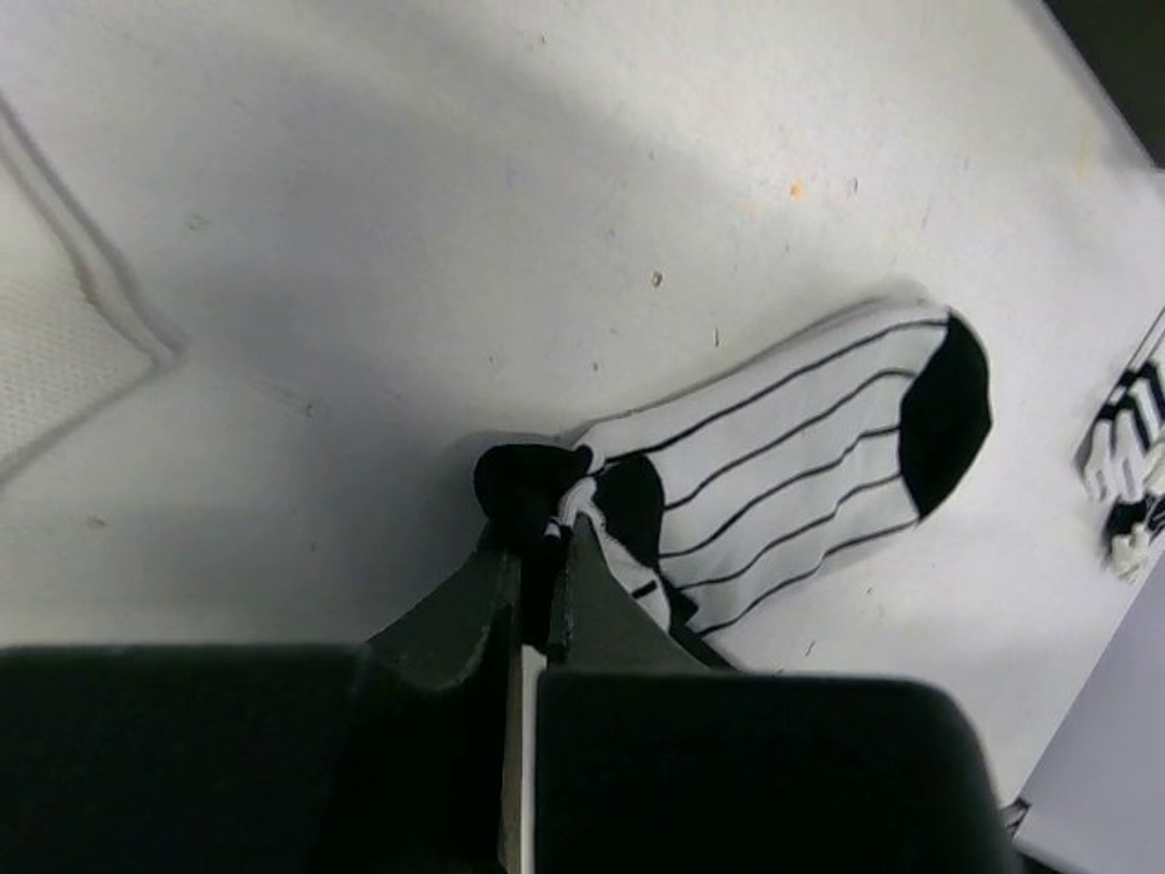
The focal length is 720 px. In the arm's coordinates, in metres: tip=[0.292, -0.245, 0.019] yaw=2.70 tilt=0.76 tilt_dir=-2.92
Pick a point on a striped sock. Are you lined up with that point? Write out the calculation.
Striped sock: at (801, 456)
Where the gripper would land if lowered straight down: (526, 506)
Error right in the image: about 0.086 m
Error up in the image: about -0.009 m (as if seen from straight overhead; perspective puts the point's pixel above the landing spot)
Image right, in the arm's axes = (cos(yaw), sin(yaw)) = (cos(2.70), sin(2.70)) = (-0.904, 0.427)
Image up, in the arm's axes = (-sin(yaw), cos(yaw)) = (-0.427, -0.904)
Move = error right * image right + error up * image up = 0.086 * (-0.904, 0.427) + (-0.009) * (-0.427, -0.904) = (-0.074, 0.045) m
New position = tip + move = (0.292, -0.245) + (-0.074, 0.045) = (0.218, -0.200) m
Length of the move = sqrt((-0.074)^2 + 0.045^2) = 0.087 m
Lined up (within 0.02 m)? 0.087 >= 0.02, so no
